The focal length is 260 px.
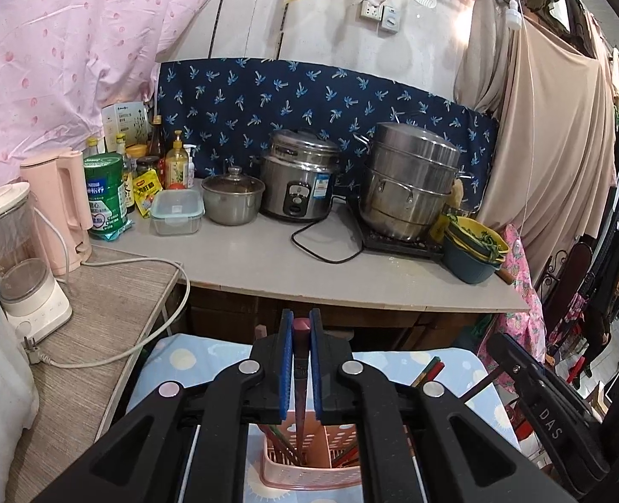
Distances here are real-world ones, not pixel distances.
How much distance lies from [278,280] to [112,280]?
14.00 inches

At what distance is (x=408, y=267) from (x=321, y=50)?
894 millimetres

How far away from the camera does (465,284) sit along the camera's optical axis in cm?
70.1

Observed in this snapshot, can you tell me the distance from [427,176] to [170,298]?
0.69 meters

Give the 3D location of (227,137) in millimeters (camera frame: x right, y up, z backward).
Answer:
(-326, 455, -938)

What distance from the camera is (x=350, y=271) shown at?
645 mm

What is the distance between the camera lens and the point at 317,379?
7.8cm

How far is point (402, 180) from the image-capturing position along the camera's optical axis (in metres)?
0.66

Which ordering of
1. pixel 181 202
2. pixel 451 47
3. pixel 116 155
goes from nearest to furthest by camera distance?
pixel 116 155 < pixel 181 202 < pixel 451 47

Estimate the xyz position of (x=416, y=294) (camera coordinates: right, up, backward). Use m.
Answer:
(0.271, -0.109, -0.614)

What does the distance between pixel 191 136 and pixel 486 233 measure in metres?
1.13

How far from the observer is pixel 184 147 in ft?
2.77

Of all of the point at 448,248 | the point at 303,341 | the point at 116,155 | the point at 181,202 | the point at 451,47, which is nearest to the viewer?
the point at 303,341

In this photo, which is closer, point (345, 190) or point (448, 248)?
point (448, 248)

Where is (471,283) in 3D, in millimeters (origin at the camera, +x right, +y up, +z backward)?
(515, -103, -714)

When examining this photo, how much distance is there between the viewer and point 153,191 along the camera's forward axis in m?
0.71

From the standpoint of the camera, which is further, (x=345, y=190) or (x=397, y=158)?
(x=345, y=190)

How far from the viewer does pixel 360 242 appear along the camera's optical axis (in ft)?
2.63

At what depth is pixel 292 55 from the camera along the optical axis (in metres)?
0.83

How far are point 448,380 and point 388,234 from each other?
455 mm

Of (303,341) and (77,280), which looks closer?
(303,341)

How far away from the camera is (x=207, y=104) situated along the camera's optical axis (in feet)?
2.76

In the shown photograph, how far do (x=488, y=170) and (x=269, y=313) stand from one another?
1049mm
